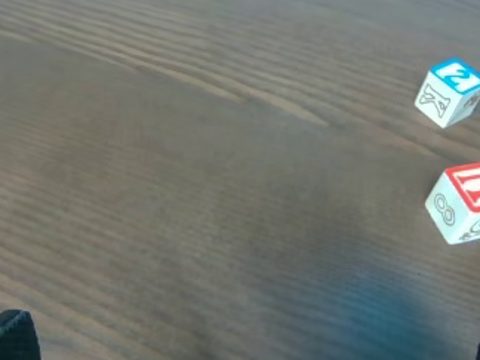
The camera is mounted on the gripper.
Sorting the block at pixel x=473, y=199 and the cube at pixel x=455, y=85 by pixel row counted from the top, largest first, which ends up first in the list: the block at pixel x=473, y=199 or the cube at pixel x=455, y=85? the block
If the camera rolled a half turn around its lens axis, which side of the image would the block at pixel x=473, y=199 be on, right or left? left
